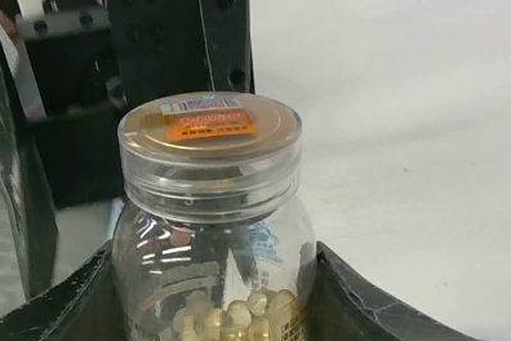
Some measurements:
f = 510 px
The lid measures 4 centimeters across.
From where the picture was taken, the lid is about 9 centimeters away.
